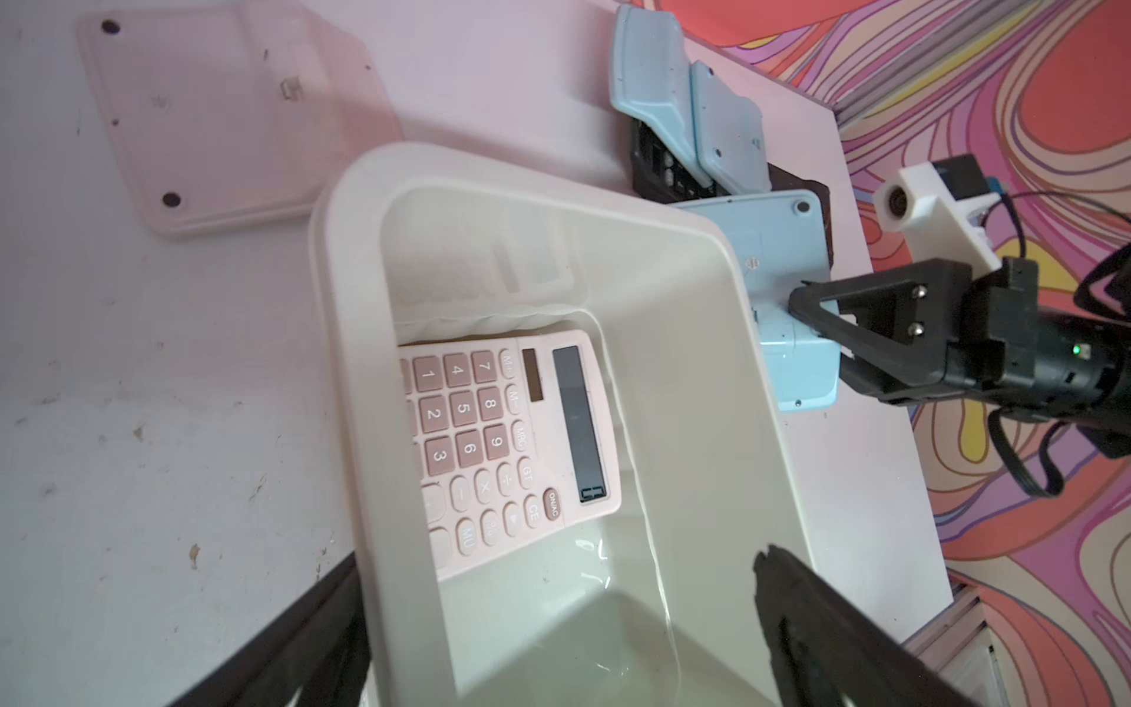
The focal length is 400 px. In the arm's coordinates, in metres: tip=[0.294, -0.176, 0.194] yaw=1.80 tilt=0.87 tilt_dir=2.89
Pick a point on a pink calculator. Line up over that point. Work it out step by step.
Pink calculator: at (504, 401)
Spot straight below the gripper: (449, 517)
Error right in the image ≈ 0.028 m
Error up in the image ≈ 0.058 m
Image right, in the arm's axes = (cos(yaw), sin(yaw)) = (cos(1.80), sin(1.80)) = (-0.227, 0.974)
Image up, in the arm's axes = (-sin(yaw), cos(yaw)) = (-0.974, -0.227)
Move = error right * image right + error up * image up = 0.028 * (-0.227, 0.974) + 0.058 * (-0.974, -0.227) = (-0.063, 0.014) m
Goal = tip + move = (0.294, -0.176) + (-0.063, 0.014) = (0.231, -0.162) m
Distance to move = sqrt((-0.063)^2 + 0.014^2) = 0.065 m
Lined up before the move (within 0.02 m)? 0.065 >= 0.02, so no
